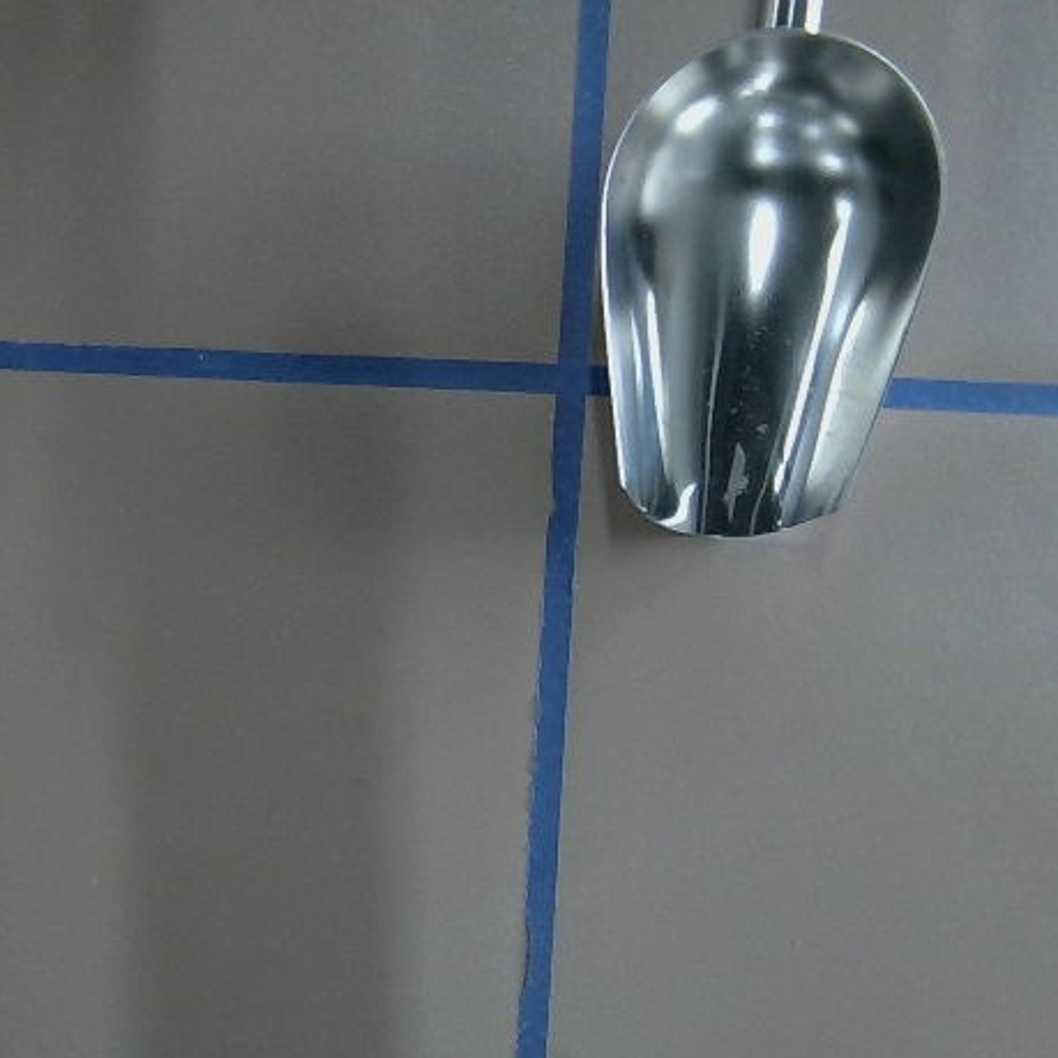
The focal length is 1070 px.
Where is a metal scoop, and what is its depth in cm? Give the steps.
Pixel: (775, 178)
Edges: (605, 267), (923, 267)
Apparent size = 923 − 605 = 318 px
True size ≈ 9.2 cm
Depth = focal length × true size / apparent size = 1070 × 9.2 / 318 = 31.0 cm
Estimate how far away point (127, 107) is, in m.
0.364
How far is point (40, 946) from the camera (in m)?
0.367
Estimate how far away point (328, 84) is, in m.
0.359
